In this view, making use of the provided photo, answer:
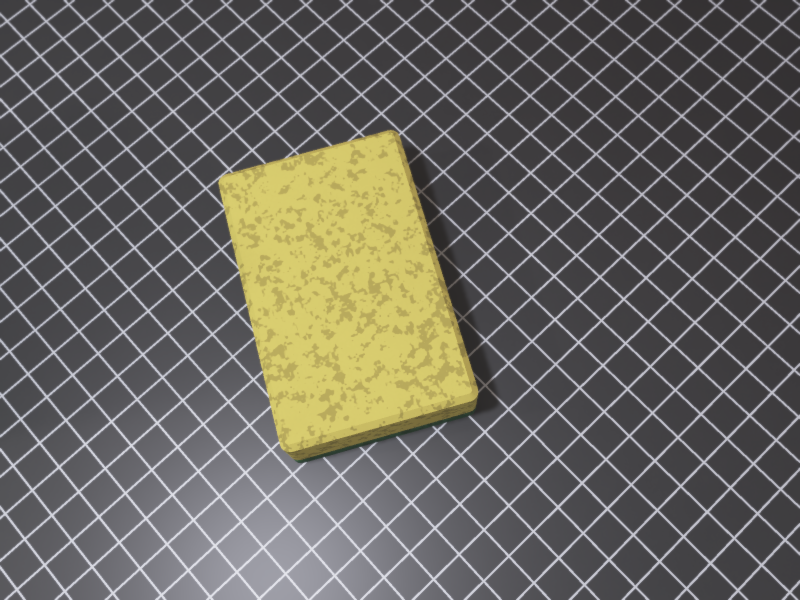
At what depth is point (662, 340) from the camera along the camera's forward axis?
0.310 metres

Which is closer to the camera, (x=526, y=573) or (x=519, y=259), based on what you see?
(x=526, y=573)

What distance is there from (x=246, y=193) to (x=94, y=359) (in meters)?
0.079

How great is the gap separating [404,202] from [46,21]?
170 mm

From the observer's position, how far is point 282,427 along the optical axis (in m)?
0.279

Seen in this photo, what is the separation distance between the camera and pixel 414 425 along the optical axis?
0.293 metres

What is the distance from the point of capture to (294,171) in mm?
305

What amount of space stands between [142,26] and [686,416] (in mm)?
247

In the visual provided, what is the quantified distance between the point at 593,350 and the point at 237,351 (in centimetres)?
12.1

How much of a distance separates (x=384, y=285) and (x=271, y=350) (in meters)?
0.041

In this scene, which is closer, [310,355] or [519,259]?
[310,355]

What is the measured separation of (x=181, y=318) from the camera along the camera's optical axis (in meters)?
0.320

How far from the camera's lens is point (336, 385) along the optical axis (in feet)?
0.926

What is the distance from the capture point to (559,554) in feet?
0.952

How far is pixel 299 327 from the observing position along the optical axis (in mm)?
289

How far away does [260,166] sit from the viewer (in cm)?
30.7

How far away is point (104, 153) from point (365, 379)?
0.139 m

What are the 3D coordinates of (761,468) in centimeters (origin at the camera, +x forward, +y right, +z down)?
(29.5, 11.6, 5.4)

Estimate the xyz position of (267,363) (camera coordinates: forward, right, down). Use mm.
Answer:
(286, -41, 20)

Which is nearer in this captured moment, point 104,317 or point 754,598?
point 754,598

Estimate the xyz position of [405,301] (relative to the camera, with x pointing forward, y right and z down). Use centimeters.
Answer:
(29.0, 0.2, 0.0)
